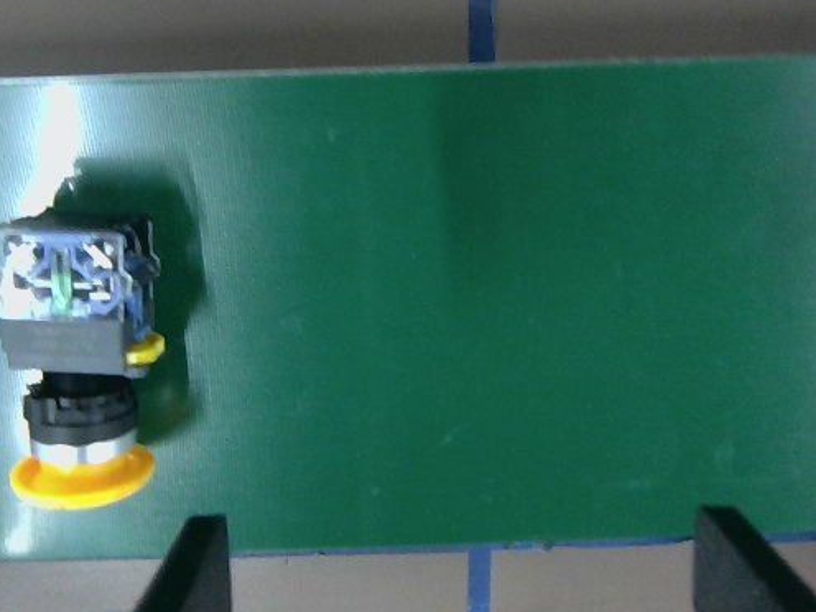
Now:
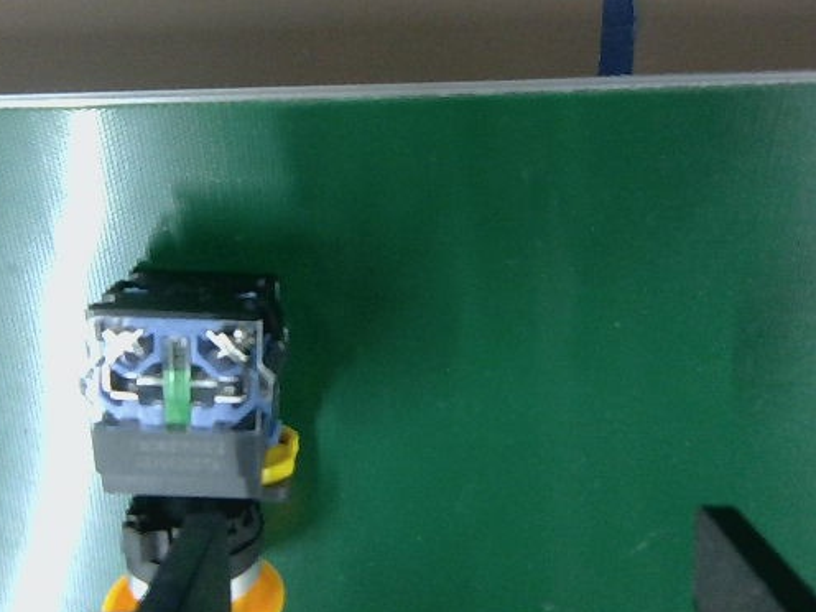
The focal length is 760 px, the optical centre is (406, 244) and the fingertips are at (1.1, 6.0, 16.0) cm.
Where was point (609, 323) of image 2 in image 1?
[407, 254]
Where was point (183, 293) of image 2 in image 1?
[69, 220]
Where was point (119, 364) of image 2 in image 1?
[19, 268]
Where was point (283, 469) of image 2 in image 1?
[147, 356]
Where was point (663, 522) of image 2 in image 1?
[463, 419]
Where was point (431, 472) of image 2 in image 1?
[278, 378]
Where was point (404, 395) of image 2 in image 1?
[253, 315]
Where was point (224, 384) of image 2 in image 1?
[97, 286]
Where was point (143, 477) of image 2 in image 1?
[37, 356]
